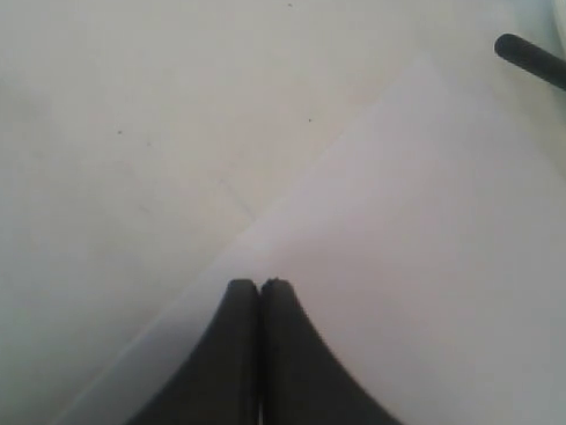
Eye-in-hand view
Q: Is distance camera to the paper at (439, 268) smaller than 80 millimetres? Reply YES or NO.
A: NO
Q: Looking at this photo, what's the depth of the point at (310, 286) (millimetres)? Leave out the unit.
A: 139
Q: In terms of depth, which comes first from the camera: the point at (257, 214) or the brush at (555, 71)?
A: point at (257, 214)
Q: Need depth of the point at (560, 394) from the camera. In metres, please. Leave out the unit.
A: 0.170
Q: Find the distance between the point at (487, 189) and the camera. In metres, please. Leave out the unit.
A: 0.201
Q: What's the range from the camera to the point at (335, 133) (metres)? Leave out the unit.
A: 0.170
